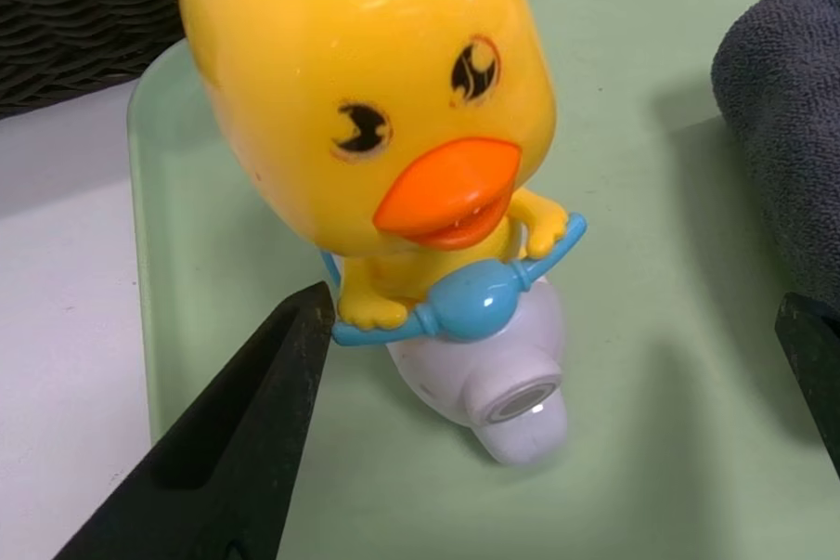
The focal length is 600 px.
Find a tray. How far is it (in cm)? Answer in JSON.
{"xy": [675, 537], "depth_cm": 14.7}
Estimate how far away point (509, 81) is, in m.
0.080
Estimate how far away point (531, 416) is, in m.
0.138
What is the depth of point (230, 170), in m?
0.205
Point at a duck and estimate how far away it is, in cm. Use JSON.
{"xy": [378, 86], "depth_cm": 7.3}
